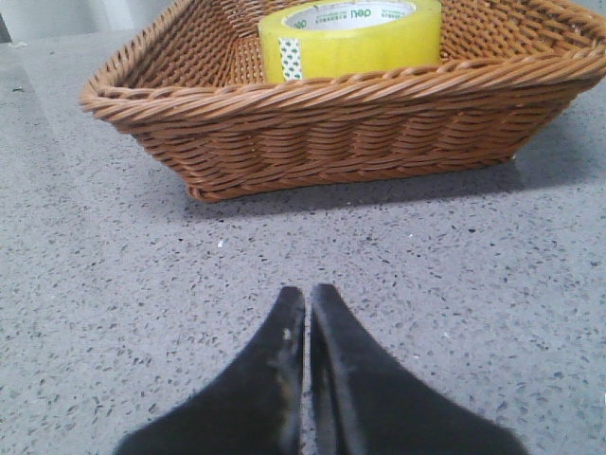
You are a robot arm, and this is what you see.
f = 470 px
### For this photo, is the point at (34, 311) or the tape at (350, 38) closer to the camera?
The point at (34, 311) is nearer the lens.

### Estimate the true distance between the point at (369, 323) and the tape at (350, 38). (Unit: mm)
~152 millimeters

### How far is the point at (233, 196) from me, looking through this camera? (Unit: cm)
Maybe 24.2 centimeters.

